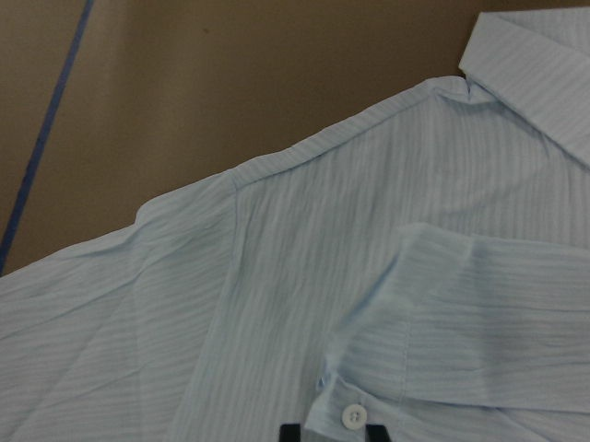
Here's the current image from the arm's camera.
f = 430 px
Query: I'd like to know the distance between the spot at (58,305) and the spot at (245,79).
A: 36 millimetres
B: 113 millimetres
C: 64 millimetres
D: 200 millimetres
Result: D
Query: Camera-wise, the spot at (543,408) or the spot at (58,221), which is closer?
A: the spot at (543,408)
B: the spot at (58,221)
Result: A
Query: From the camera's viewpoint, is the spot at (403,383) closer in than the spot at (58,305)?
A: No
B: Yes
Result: B
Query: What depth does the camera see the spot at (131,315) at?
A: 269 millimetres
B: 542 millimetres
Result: A
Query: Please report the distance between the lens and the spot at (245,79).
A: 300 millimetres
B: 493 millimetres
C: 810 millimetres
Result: A
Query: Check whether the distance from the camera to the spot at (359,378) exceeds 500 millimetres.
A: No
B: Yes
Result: A
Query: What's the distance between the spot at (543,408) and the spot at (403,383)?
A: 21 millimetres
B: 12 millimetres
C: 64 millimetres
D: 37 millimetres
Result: C
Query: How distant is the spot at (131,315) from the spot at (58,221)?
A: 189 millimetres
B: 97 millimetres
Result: B
